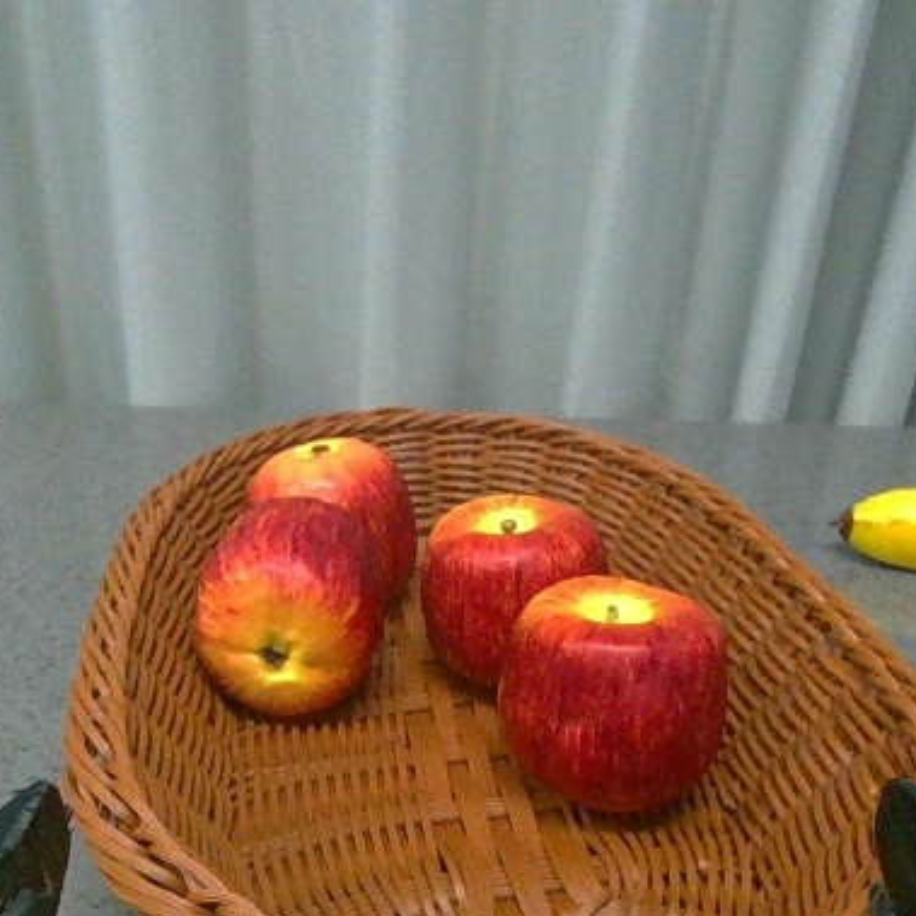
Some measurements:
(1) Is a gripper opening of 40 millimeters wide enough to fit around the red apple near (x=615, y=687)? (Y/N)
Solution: N
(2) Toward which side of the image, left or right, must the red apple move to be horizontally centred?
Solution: left
